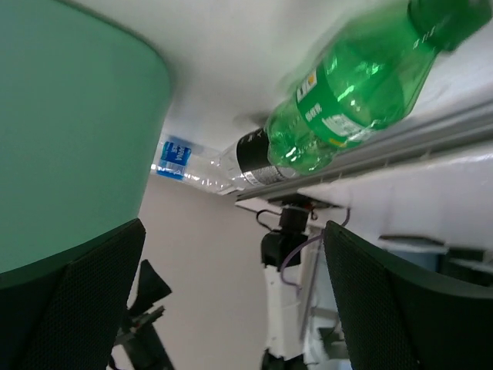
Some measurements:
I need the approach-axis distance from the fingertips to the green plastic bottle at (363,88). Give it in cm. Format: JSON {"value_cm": 6.2}
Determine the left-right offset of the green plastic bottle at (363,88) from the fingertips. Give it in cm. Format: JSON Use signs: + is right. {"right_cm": 6.9}
